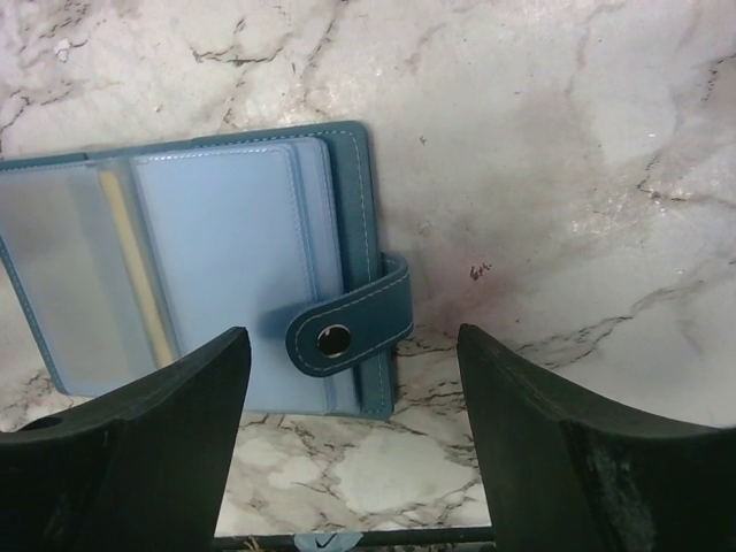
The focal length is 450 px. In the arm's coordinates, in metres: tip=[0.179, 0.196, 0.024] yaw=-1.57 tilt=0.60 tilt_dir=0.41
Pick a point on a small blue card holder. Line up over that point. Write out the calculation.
Small blue card holder: at (338, 299)
Going straight down, the gripper lands at: (352, 338)
Offset right in the picture ≈ 0.004 m
Offset up in the picture ≈ 0.023 m
Picture right, in the arm's axes = (cos(yaw), sin(yaw)) = (cos(-1.57), sin(-1.57)) = (0.001, -1.000)
Picture up, in the arm's axes = (-sin(yaw), cos(yaw)) = (1.000, 0.001)
Move = offset right · picture right + offset up · picture up = 0.004 · (0.001, -1.000) + 0.023 · (1.000, 0.001) = (0.023, -0.004) m
Goal = tip + move = (0.179, 0.196) + (0.023, -0.004) = (0.202, 0.192) m
Length of the move = √(0.023² + (-0.004)²) = 0.023 m
Lined up before the move (within 0.02 m)? 0.023 ≥ 0.02, so no
